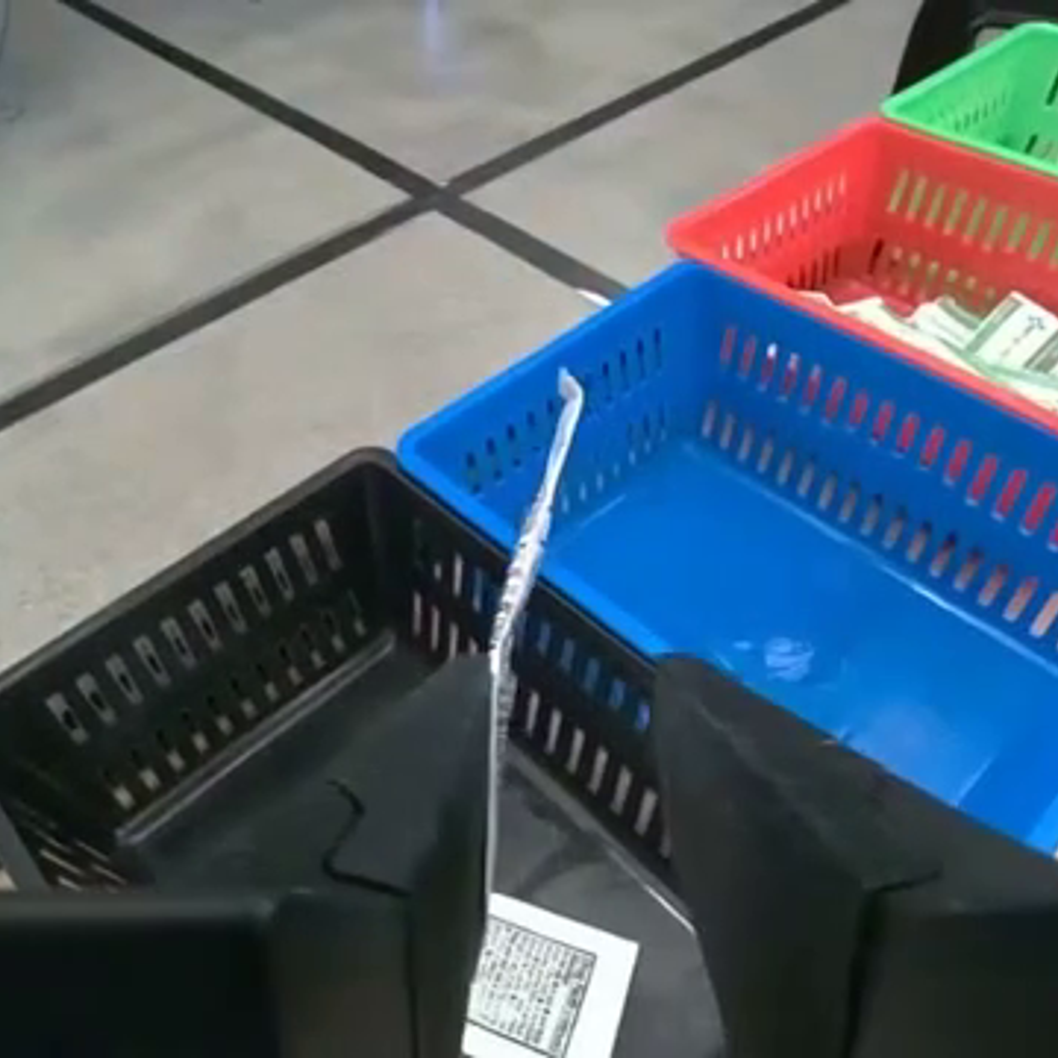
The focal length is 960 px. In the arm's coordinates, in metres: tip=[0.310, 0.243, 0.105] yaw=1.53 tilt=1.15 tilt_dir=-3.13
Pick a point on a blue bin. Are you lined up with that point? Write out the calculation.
Blue bin: pixel (833, 530)
Spot straight below the gripper: (598, 1034)
Offset right in the image ≈ 0.076 m
Offset up in the image ≈ 0.128 m
Image right, in the arm's axes = (cos(yaw), sin(yaw)) = (cos(1.53), sin(1.53)) = (0.041, 0.999)
Image up, in the arm's axes = (-sin(yaw), cos(yaw)) = (-0.999, 0.041)
Move = offset right * image right + offset up * image up = 0.076 * (0.041, 0.999) + 0.128 * (-0.999, 0.041) = (-0.125, 0.081) m
Goal = tip + move = (0.310, 0.243) + (-0.125, 0.081) = (0.185, 0.324) m
Length of the move = sqrt((-0.125)^2 + 0.081^2) = 0.149 m
Lined up (within 0.02 m)? 0.149 >= 0.02, so no
